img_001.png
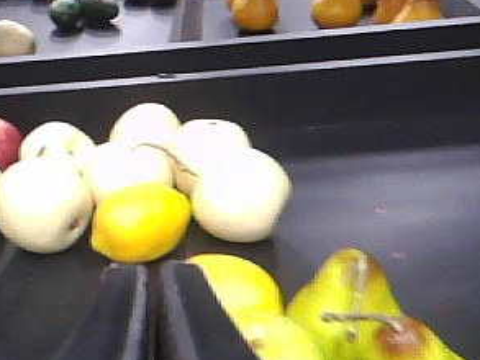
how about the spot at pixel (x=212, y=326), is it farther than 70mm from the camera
Yes

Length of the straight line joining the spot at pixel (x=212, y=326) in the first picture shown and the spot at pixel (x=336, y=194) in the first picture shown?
686mm

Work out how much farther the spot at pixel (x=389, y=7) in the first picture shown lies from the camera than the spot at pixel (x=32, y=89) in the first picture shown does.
256mm

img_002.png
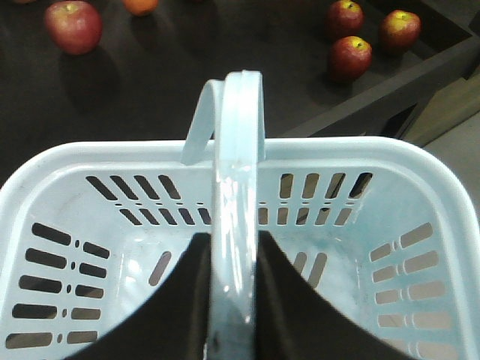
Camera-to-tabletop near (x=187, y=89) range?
665mm

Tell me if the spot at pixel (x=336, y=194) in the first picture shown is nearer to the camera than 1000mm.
Yes

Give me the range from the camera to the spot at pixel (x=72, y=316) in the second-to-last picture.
613mm

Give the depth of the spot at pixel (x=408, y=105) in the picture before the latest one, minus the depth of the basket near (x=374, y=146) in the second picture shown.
708mm

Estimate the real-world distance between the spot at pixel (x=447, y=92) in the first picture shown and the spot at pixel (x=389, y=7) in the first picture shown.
265mm

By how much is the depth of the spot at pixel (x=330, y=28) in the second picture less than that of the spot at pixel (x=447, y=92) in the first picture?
195mm

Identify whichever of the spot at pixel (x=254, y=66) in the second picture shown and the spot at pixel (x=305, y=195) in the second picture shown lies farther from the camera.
The spot at pixel (x=254, y=66) in the second picture shown

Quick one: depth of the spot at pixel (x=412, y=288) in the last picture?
251mm

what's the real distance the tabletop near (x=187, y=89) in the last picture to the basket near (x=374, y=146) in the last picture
488mm

